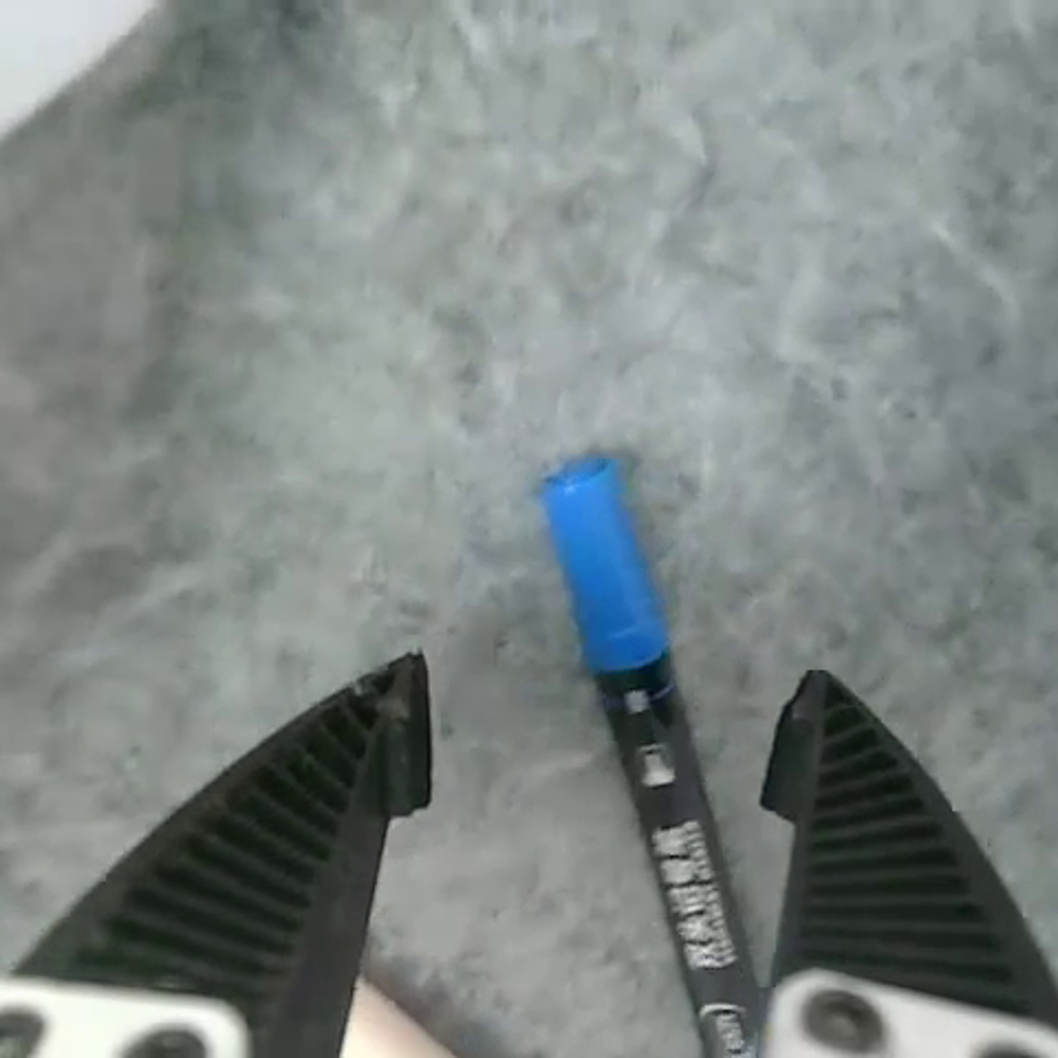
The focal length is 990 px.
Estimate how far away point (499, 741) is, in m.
0.14
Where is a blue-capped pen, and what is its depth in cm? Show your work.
Pixel: (602, 554)
Edge pixels: (621, 768), (693, 748)
Span in the image = √((693 - 621)² + (768 - 748)²) = 75 px
Physical span ≈ 1.0 cm
Depth = focal length × physical span / span in the image = 990 × 1.0 / 75 = 13.2 cm
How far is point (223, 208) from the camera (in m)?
0.12
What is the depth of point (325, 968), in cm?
9.2
